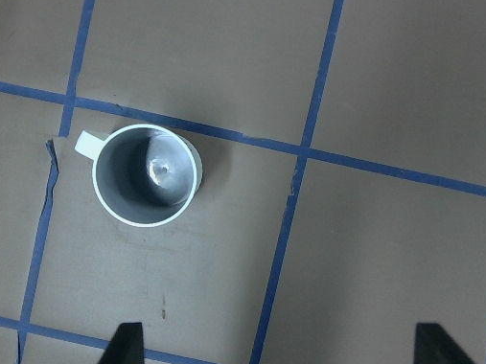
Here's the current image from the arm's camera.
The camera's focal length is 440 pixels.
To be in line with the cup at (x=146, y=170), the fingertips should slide 11.1 centimeters to the left.
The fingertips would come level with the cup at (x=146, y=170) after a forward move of 29.5 centimeters.
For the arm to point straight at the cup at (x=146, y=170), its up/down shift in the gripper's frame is 2.9 centimeters up.
